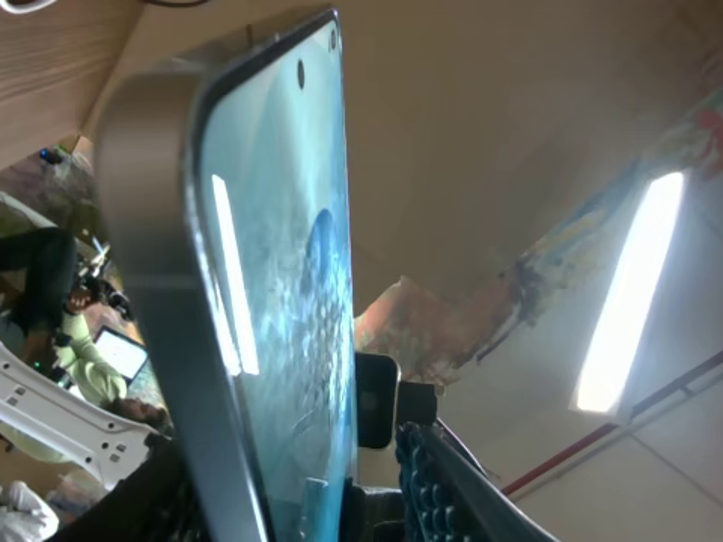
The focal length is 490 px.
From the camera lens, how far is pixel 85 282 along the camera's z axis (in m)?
1.917

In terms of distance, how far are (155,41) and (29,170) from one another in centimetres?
158.8

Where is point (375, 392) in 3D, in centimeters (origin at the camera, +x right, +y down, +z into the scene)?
(0.6, 5.6, 22.8)

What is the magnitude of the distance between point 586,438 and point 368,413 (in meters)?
2.569

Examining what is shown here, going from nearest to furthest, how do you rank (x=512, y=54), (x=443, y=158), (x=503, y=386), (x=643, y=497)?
(x=512, y=54) < (x=443, y=158) < (x=643, y=497) < (x=503, y=386)

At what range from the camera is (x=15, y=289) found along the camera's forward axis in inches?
67.34

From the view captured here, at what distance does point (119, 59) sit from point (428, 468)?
35.31 inches

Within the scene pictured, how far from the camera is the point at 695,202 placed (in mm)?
2255

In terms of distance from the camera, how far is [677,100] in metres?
0.832

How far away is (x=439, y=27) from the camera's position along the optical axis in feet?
2.517

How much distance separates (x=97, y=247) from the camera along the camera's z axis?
199.6cm

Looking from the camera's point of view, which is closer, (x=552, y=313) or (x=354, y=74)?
(x=354, y=74)

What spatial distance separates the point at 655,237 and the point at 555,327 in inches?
30.76

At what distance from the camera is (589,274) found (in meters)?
2.444

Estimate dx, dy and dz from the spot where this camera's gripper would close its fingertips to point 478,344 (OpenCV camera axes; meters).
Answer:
(0.659, 0.379, 2.730)

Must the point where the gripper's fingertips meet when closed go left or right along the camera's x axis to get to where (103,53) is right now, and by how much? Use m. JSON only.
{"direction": "left", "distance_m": 0.384}

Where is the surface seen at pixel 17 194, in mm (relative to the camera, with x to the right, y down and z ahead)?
(-1448, -320, 1917)

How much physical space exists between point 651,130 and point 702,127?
1773 millimetres

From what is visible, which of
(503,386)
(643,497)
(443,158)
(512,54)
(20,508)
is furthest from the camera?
(503,386)

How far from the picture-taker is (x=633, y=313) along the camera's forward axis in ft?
6.213

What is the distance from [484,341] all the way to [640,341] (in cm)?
97.5

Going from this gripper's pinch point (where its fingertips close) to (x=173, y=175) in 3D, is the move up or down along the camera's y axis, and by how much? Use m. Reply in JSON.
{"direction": "up", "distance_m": 0.042}

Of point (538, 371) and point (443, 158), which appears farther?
point (538, 371)

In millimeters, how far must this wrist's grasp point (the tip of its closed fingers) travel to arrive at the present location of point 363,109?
786

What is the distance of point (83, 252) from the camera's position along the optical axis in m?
1.891

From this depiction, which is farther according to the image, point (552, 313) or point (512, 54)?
point (552, 313)

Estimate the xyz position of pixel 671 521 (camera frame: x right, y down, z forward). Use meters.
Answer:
(1.359, 1.109, 2.265)
